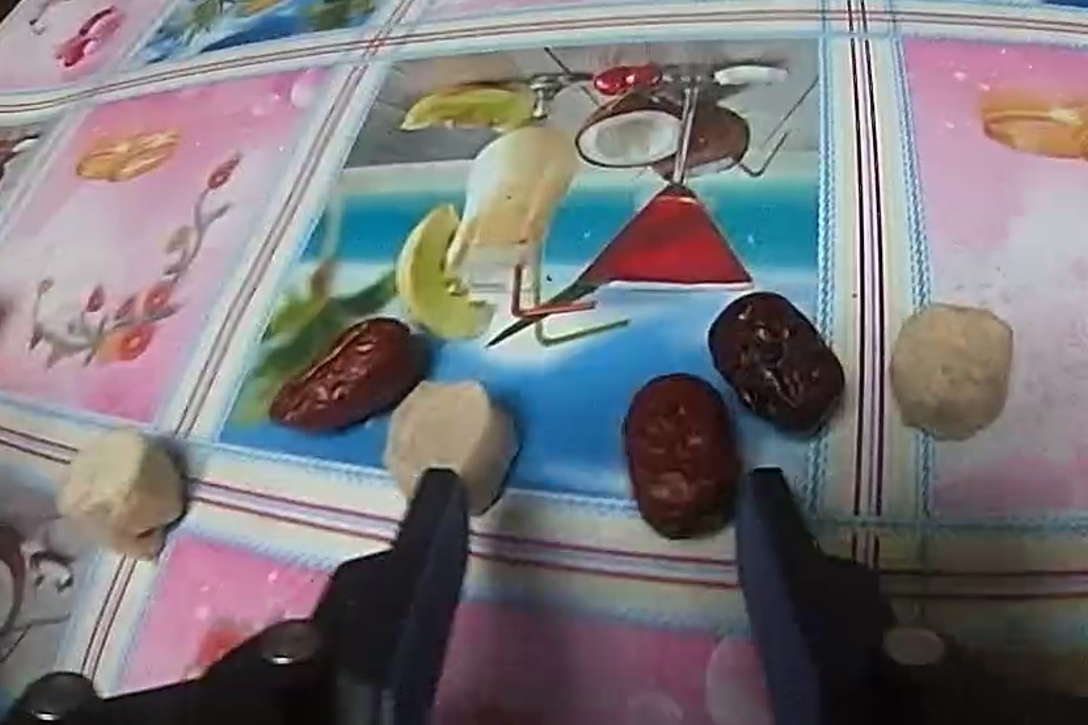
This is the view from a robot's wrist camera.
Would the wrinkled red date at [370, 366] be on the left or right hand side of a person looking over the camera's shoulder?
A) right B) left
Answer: B)
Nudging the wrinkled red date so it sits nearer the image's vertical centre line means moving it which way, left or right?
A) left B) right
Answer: B)
